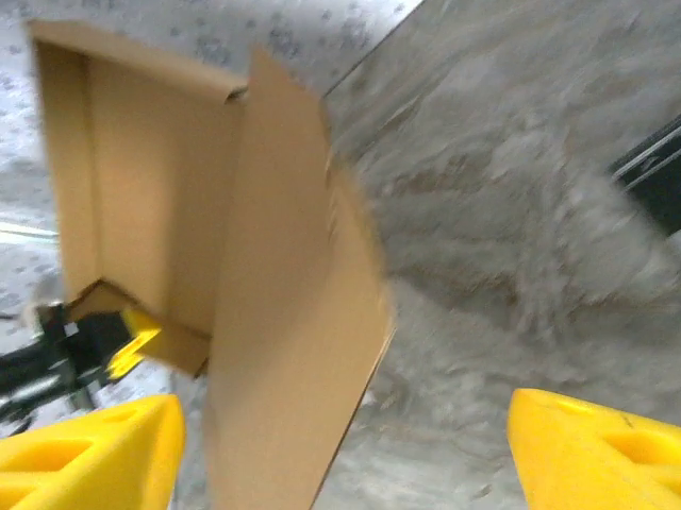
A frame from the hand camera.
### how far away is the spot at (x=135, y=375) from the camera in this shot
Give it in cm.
Maybe 82.4 centimetres.

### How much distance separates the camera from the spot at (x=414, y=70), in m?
0.472 metres from the camera.

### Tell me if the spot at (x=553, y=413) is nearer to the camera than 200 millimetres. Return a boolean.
True

